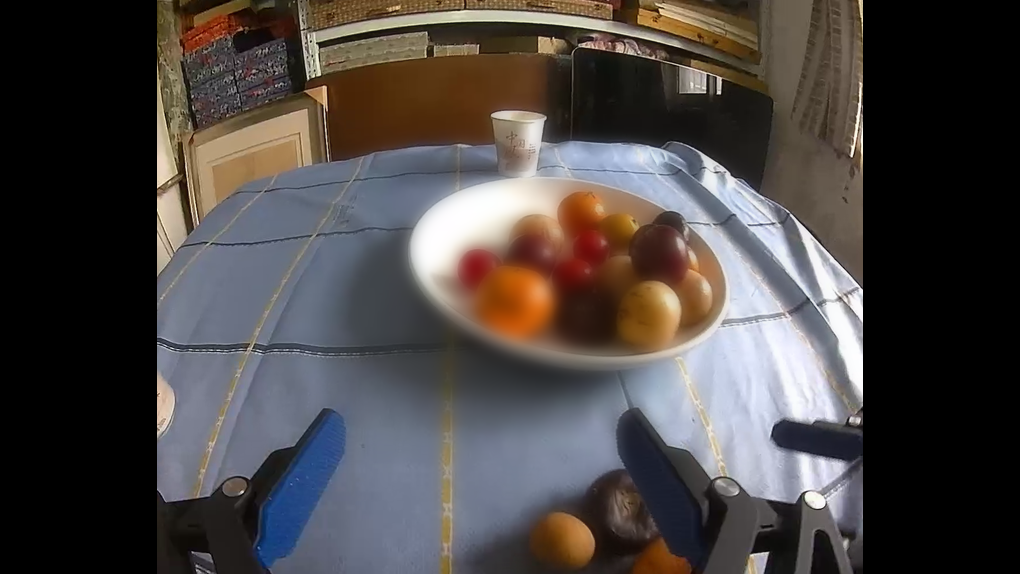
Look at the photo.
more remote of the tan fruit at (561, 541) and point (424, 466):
Point (424, 466).
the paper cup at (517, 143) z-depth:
43.8 centimetres.
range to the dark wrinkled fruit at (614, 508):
13.1 centimetres.
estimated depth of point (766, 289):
30.3 centimetres.
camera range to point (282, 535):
5.4 centimetres.
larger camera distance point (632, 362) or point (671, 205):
Point (671, 205).
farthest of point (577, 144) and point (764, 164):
Point (764, 164).
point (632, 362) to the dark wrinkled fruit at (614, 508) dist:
7.7 centimetres.
